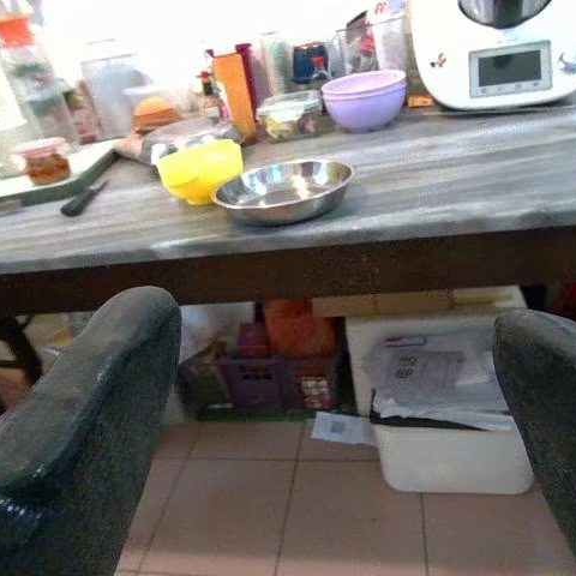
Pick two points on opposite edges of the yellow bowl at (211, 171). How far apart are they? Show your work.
True span ≈ 9.5 cm
Endpoints: (165, 185), (241, 163)
Span in the image = sqrt((241 - 165)^2 + (185 - 163)^2) = 79 px
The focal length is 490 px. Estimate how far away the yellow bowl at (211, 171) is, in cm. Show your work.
Distance from the camera = focal length * true span / span in the image = 490 * 9.5 / 79 = 58.9 cm
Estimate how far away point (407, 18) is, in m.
0.94
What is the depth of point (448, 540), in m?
0.92
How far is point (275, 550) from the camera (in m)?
0.96
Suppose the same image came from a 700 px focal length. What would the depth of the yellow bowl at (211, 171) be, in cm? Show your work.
Distance from the camera = focal length * true span / span in the image = 700 * 9.5 / 79 = 84.2 cm
